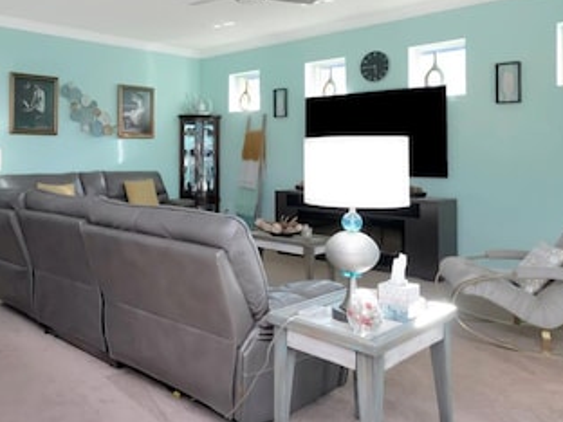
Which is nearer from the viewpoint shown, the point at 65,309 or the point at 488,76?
the point at 65,309

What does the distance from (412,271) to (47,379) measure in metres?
3.72

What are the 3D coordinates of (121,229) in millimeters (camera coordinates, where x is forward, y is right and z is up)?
(2474, -768, -92)

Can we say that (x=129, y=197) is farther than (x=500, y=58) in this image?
Yes

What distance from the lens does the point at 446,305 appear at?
241 centimetres

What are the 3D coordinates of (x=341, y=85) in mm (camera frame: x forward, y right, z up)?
(6478, 677, 1503)

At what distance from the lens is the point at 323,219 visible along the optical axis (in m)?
6.35

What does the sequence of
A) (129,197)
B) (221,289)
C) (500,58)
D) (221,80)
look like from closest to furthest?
(221,289)
(500,58)
(129,197)
(221,80)

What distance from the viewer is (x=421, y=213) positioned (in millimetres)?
5354

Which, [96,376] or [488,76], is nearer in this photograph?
[96,376]

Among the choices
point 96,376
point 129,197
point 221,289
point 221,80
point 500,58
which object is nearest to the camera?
point 221,289

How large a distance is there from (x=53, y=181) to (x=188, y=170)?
2.22 metres

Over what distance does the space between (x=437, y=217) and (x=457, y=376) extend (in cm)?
235

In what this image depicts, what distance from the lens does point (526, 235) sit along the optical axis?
5298 mm

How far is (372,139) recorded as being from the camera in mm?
2032

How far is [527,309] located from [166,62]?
5.46m

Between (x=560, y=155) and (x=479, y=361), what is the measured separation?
2.45 m

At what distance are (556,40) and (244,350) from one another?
13.8 ft

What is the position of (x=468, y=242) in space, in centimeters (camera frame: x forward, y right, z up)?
(561, 171, -27)

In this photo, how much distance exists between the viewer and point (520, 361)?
11.3ft

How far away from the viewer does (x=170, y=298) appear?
2.38m

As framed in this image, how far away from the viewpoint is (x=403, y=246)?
18.6 ft

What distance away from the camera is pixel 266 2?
533cm
